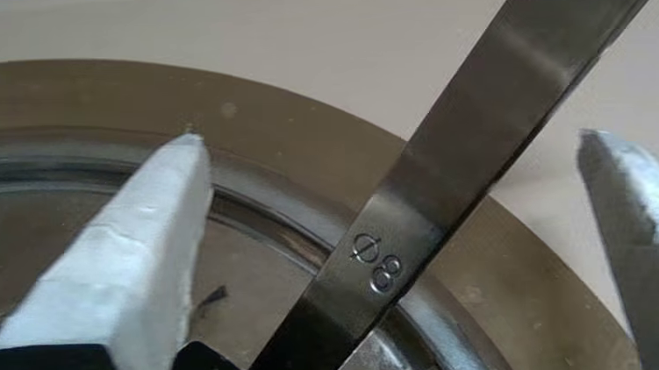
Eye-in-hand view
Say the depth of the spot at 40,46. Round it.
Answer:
20 cm
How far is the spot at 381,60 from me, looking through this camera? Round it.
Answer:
20 cm
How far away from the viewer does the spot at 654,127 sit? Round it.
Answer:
18 cm
